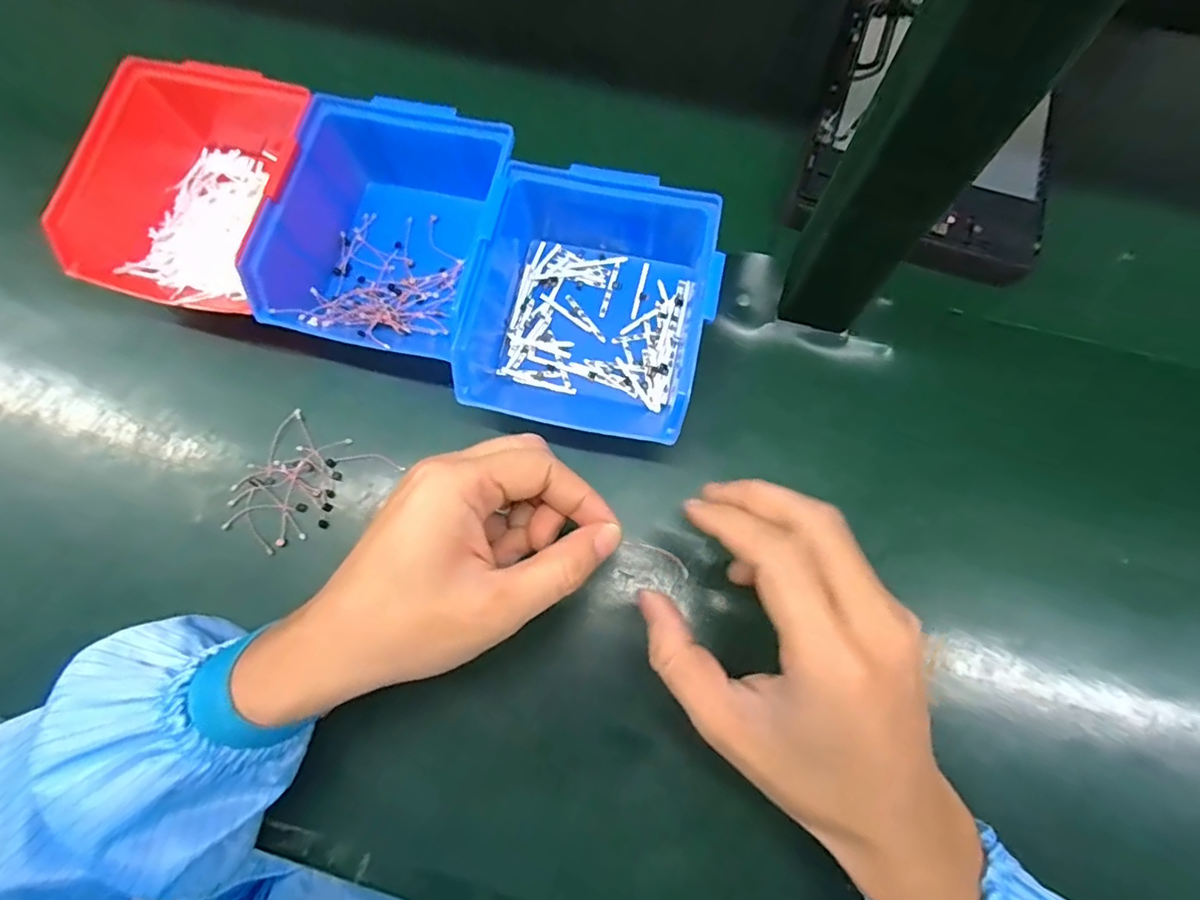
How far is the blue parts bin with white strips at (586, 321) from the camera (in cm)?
32.7
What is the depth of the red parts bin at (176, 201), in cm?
35.3
